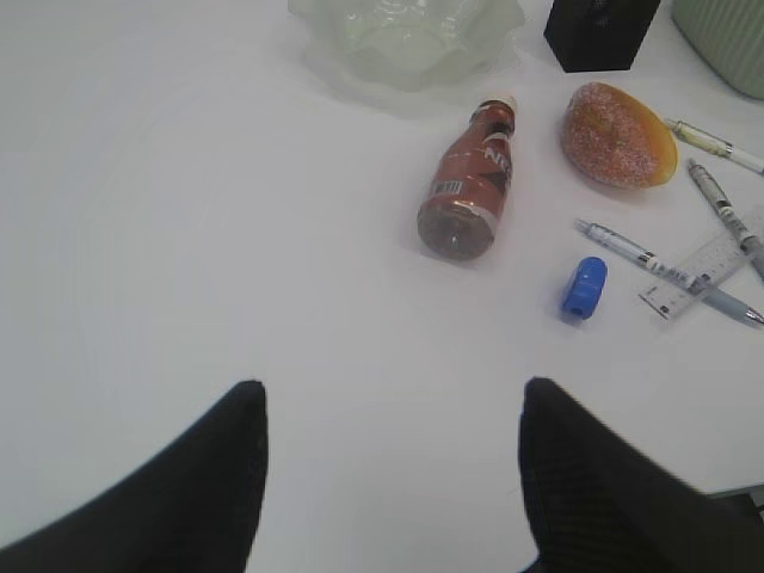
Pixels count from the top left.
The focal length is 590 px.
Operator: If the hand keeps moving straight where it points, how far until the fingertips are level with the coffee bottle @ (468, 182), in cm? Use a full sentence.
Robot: The forward distance from the fingertips along the gripper's pointing direction to the coffee bottle @ (468, 182) is 30.2cm.
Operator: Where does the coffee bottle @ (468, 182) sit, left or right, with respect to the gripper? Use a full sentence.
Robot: To center on the coffee bottle @ (468, 182), the arm must translate right.
